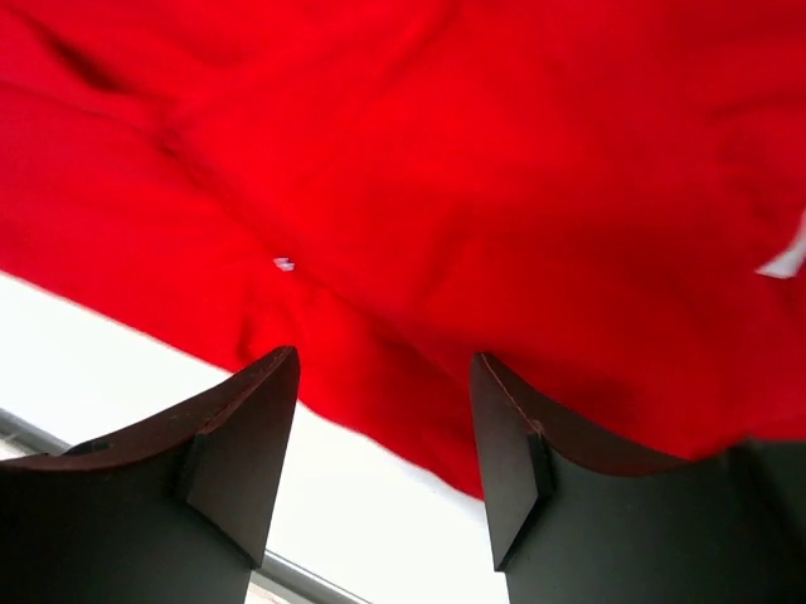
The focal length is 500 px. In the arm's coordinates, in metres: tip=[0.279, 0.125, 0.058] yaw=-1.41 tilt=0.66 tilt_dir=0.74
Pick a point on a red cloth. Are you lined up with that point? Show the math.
Red cloth: at (556, 185)
Going straight down, the gripper lands at: (430, 318)
Offset right in the image ~ 0.040 m
Offset up in the image ~ 0.051 m
Image right, in the arm's axes = (cos(yaw), sin(yaw)) = (cos(-1.41), sin(-1.41)) = (0.160, -0.987)
Image up, in the arm's axes = (-sin(yaw), cos(yaw)) = (0.987, 0.160)
Move = offset right * image right + offset up * image up = 0.040 * (0.160, -0.987) + 0.051 * (0.987, 0.160) = (0.057, -0.031) m
New position = tip + move = (0.279, 0.125) + (0.057, -0.031) = (0.336, 0.094) m
Distance to move = sqrt(0.057**2 + (-0.031)**2) = 0.065 m
Lined up (within 0.02 m)? 0.065 >= 0.02, so no
